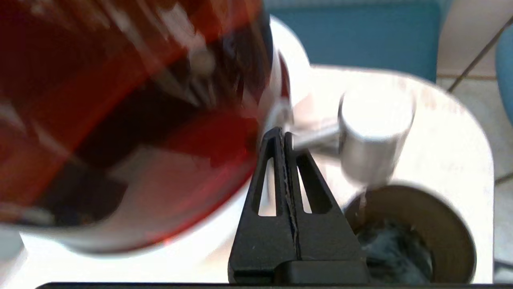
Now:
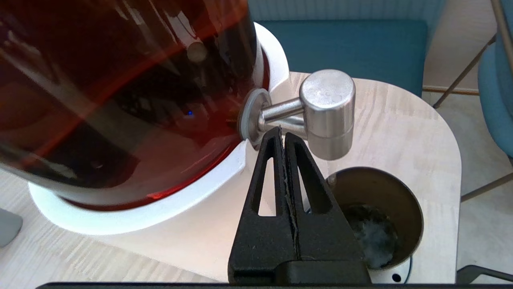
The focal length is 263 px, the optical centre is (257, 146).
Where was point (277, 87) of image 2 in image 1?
[300, 101]
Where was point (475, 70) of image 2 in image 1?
[491, 52]
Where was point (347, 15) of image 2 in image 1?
[353, 1]
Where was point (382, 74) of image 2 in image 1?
[393, 62]
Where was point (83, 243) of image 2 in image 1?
hidden
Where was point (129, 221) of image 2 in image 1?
[132, 270]
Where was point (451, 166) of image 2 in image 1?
[481, 166]
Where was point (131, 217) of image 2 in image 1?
[134, 265]
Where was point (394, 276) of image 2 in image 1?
out of view
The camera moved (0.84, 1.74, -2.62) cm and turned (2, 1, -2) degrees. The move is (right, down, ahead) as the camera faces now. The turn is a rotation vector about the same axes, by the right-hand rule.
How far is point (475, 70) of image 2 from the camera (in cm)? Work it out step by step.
Match in image 1: (491, 52)
Lens distortion: small
With the camera's turn undone = (491, 52) rotated by (-2, -1, 2) degrees = (483, 71)
Disparity in x = 483 - 475 = 8 px, too small to triangulate
Depth by eye ≈ 108.3 cm
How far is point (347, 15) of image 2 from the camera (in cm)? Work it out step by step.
Match in image 1: (353, 1)
Lens distortion: small
With the camera's turn undone = (353, 1) rotated by (-2, -1, 2) degrees = (351, 17)
Disparity in x = 351 - 347 = 4 px, too small to triangulate
Depth by eye ≈ 104.1 cm
